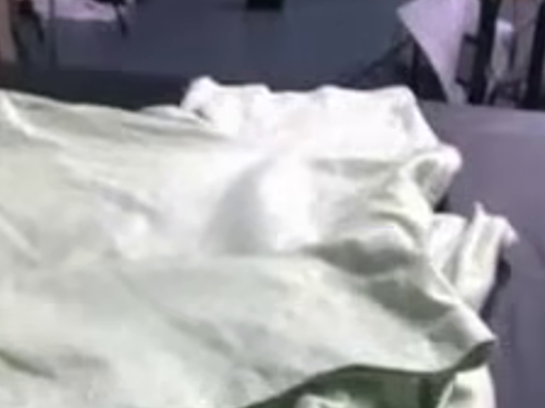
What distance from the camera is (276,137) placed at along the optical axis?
1.713 ft

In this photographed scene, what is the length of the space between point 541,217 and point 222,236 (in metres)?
0.17

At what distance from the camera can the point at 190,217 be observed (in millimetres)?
399

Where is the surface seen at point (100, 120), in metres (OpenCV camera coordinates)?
(-0.106, -0.050, 0.505)

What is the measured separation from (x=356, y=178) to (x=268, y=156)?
5.8 centimetres

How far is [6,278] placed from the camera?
12.56 inches

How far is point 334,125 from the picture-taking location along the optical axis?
1.790 feet

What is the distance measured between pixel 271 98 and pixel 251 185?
0.629 feet

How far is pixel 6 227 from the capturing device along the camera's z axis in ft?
1.23

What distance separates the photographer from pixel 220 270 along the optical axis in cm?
31.1

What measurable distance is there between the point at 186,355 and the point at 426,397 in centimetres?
8.3

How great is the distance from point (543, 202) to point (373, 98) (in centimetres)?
19.4

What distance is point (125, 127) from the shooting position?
502 millimetres

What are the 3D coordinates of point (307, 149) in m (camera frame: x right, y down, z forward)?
(0.022, -0.032, 0.500)

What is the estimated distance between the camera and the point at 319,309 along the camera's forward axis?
28.7cm

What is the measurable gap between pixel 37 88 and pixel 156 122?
147 mm

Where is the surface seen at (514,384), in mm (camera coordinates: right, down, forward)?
(89, 67, 287)

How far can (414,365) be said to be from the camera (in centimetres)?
26.8
